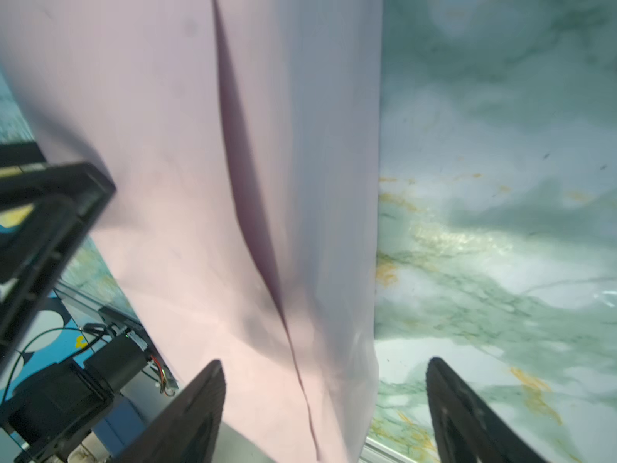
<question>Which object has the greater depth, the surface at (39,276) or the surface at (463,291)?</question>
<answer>the surface at (463,291)</answer>
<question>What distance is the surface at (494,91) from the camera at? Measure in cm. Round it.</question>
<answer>10 centimetres</answer>
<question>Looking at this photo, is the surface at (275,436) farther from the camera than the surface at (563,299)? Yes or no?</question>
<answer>yes</answer>
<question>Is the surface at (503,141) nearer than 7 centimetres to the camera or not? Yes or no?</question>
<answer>no</answer>
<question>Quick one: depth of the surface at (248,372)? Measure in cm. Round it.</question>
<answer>12 centimetres</answer>
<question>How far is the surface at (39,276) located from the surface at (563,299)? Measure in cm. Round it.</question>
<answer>22 centimetres</answer>
